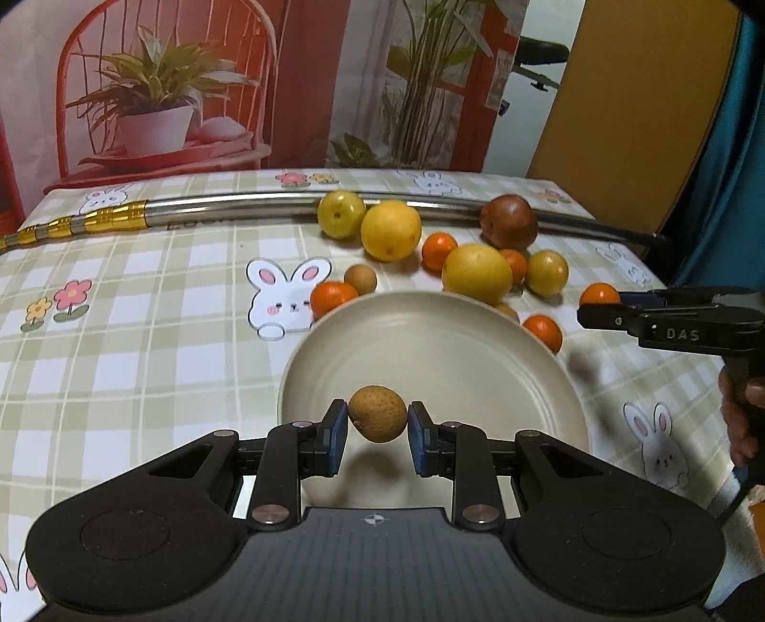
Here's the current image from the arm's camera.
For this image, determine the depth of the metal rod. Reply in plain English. That's 32.8 cm.
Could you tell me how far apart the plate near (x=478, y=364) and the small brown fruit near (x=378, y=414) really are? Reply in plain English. About 12.8 cm apart.
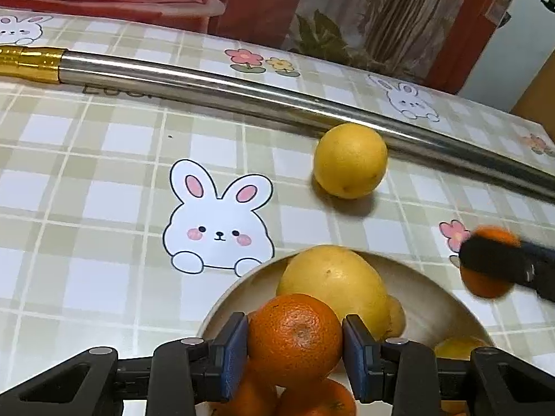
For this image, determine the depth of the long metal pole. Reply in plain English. That's 33.2 cm.
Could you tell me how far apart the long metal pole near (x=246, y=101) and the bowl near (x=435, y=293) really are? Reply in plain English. About 21.0 cm apart.
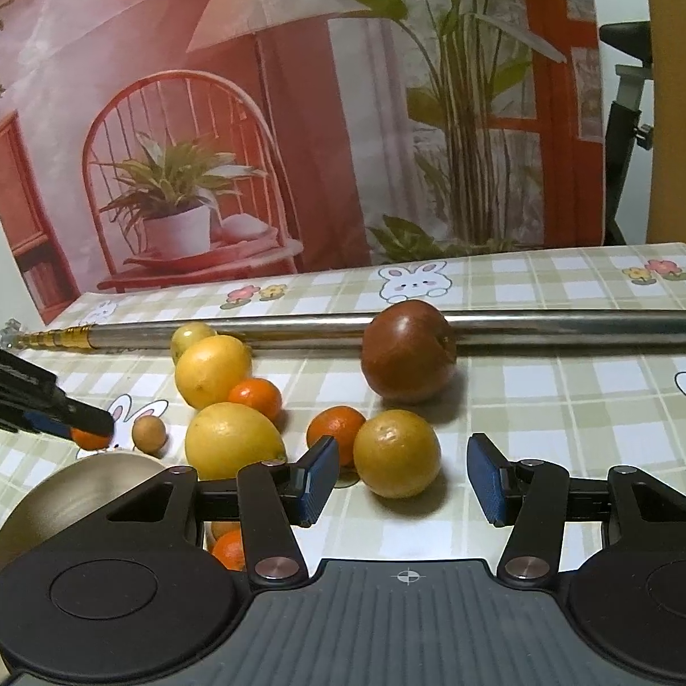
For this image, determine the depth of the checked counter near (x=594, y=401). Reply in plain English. That's 25.4 cm.
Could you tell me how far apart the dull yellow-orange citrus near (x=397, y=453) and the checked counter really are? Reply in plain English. About 13.7 cm apart.
